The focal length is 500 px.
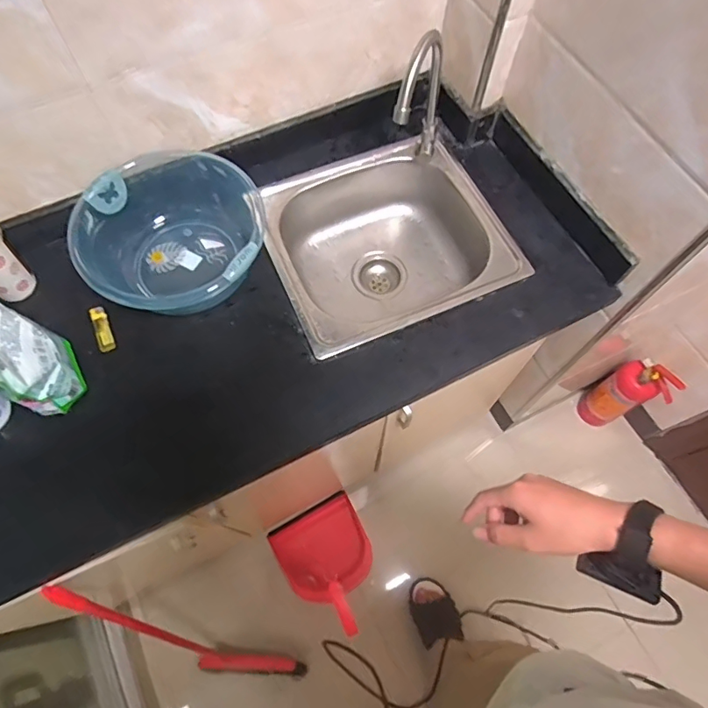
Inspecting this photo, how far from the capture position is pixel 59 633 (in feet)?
3.84

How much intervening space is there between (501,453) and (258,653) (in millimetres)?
906

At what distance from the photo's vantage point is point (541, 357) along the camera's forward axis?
1.15 metres

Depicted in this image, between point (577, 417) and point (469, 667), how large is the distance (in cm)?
111.3

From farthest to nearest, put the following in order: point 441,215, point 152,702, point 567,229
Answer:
point 152,702 > point 441,215 > point 567,229

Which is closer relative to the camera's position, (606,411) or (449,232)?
(449,232)

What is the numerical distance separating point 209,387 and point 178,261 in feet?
0.77

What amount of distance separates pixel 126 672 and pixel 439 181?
1.34 meters

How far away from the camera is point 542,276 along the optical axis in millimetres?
863

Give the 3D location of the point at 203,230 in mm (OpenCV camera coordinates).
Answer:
(-266, -218, 878)

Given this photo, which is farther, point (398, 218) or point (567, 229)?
point (398, 218)

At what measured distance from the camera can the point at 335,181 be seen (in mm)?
986

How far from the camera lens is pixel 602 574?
0.48 meters

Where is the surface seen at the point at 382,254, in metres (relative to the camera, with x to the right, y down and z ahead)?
(0.059, -0.205, 1.023)

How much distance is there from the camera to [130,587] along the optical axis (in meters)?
1.32

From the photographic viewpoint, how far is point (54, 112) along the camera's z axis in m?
0.71

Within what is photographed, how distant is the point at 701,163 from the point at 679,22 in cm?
16.6

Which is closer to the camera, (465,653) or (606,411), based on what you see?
(465,653)

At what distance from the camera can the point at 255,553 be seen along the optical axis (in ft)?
4.52

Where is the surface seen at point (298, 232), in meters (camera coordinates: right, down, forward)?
(-0.115, -0.250, 1.023)

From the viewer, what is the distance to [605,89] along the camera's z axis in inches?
28.33

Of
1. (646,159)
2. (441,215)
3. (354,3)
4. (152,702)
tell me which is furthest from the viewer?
(152,702)

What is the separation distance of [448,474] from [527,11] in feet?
4.02
